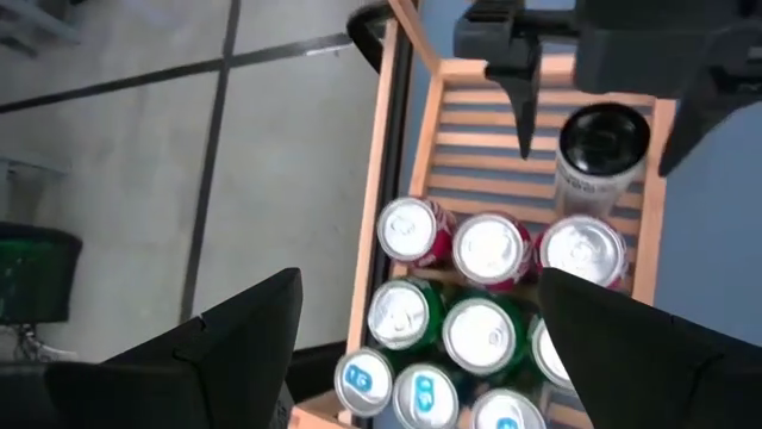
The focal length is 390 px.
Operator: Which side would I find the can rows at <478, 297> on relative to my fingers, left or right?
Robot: right
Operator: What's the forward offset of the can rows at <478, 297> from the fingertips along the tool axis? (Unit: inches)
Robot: roughly 6.6 inches
